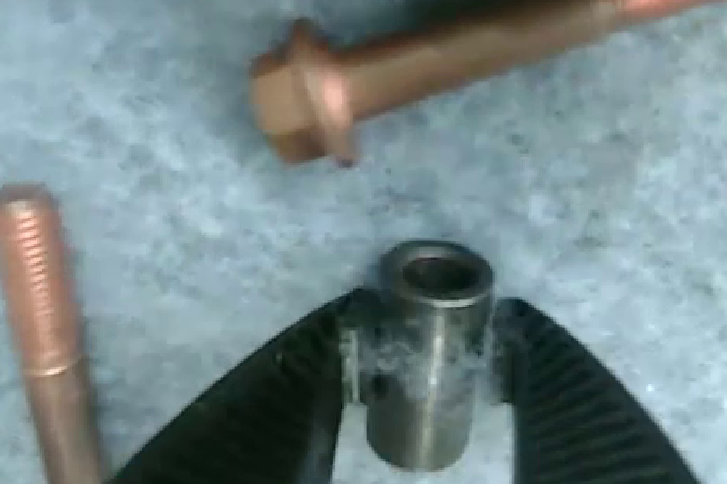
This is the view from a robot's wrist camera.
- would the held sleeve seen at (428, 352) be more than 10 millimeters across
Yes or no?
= yes
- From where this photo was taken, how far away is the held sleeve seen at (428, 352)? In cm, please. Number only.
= 10.3
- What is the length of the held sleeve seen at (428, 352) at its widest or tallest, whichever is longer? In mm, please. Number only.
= 37
